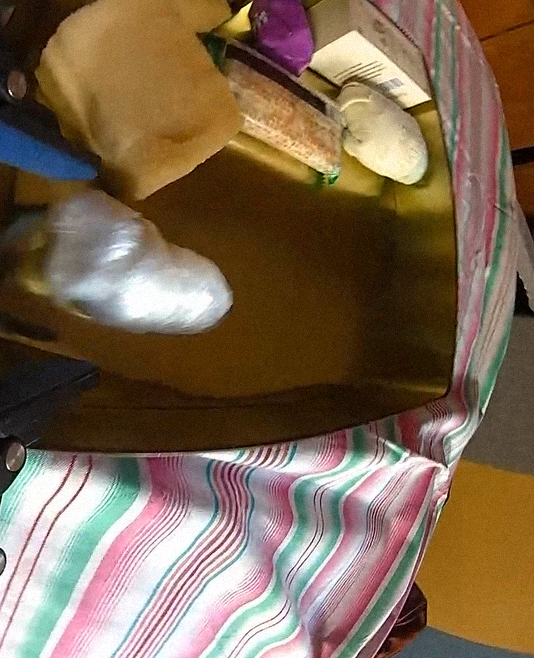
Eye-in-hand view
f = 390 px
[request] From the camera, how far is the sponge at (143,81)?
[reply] ~4.2 inches
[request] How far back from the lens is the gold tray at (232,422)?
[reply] ~6.5 inches
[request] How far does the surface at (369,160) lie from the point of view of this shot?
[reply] ~9.3 inches
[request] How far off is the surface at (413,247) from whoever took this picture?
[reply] ~10.9 inches
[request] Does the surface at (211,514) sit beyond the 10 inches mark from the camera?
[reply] Nope
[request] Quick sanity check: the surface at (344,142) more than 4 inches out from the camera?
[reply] Yep
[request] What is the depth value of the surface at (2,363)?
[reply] ~5.1 inches
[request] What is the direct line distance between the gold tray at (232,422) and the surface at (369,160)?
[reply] ~7.3 inches
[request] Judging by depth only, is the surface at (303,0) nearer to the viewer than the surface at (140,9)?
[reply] Nope
